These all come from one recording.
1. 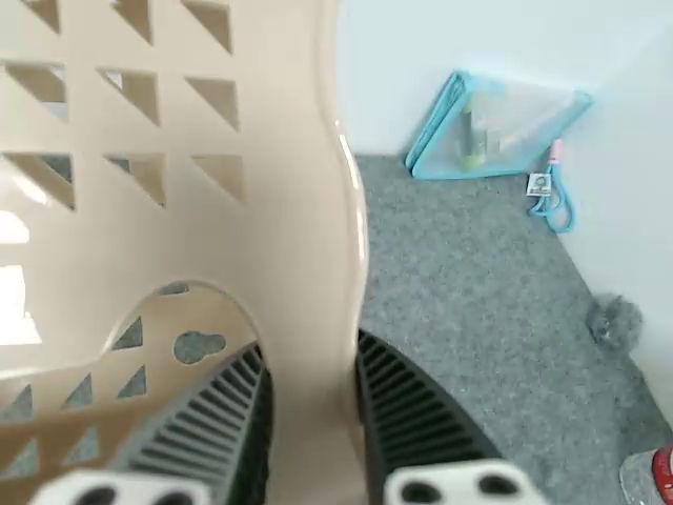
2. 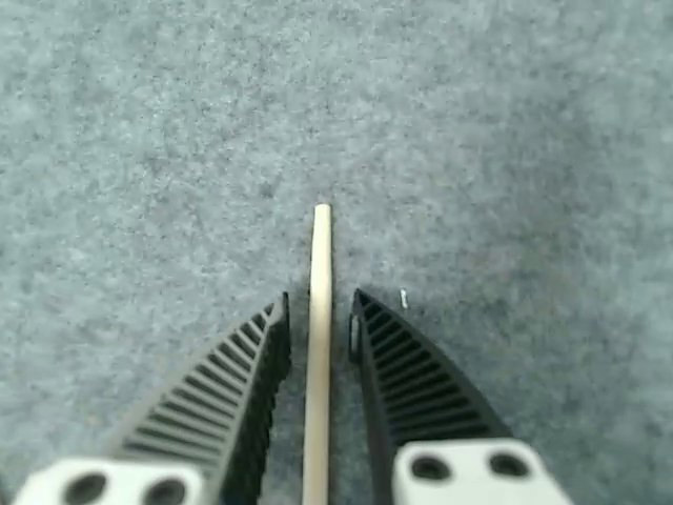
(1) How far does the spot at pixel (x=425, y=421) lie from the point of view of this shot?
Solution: 8.8 cm
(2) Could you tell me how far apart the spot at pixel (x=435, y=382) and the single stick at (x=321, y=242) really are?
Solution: 4.9 cm
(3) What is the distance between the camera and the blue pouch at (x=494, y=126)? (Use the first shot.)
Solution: 52.4 cm
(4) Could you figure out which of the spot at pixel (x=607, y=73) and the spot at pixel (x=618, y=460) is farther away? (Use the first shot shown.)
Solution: the spot at pixel (x=607, y=73)
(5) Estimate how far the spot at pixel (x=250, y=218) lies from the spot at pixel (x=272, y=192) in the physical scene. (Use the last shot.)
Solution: 1.0 cm
